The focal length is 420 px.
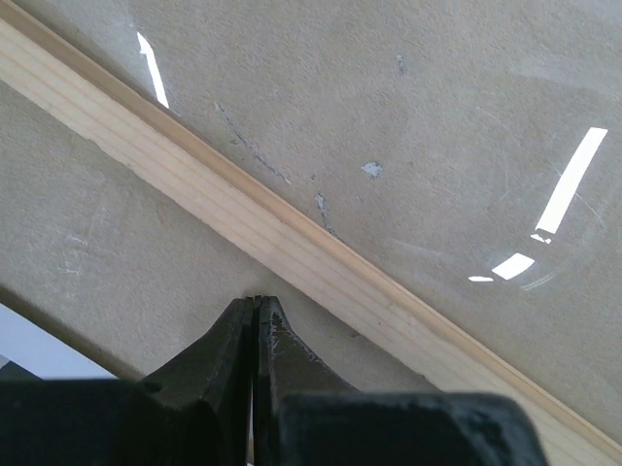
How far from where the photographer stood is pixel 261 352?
92 millimetres

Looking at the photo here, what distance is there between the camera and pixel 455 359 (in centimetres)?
14.5

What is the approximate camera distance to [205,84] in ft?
0.451

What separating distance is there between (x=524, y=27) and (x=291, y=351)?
136 mm

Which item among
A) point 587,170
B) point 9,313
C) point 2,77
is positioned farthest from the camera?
point 587,170

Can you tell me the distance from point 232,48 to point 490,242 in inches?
4.47

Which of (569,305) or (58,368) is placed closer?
(58,368)

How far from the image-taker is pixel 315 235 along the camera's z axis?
0.141 metres

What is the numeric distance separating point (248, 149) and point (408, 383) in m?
0.105

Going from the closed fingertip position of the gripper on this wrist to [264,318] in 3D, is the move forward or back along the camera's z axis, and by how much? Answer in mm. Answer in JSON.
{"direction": "back", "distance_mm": 30}

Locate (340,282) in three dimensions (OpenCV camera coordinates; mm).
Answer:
(9, 16, 135)

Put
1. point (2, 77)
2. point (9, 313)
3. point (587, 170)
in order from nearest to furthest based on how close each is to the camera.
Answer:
point (2, 77) → point (9, 313) → point (587, 170)

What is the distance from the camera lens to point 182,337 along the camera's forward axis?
5.83 inches

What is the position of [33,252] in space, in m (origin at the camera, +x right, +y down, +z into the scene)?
(-0.097, 0.007, 0.138)

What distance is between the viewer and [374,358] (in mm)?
158

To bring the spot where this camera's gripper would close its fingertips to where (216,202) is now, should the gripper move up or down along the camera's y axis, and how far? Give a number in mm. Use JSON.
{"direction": "up", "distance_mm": 36}

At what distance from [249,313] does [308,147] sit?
0.197ft

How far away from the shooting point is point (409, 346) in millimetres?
140

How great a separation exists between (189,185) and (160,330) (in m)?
0.058

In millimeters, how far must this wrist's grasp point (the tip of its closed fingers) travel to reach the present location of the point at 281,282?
12

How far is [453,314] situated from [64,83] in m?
0.150

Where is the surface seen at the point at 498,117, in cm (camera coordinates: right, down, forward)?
(6.5, -4.0, 15.1)

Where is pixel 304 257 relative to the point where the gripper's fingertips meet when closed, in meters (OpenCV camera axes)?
(0.017, -0.018, -0.013)

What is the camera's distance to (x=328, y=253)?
0.135 m

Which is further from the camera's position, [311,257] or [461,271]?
[461,271]

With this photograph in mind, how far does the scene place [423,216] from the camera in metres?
0.153
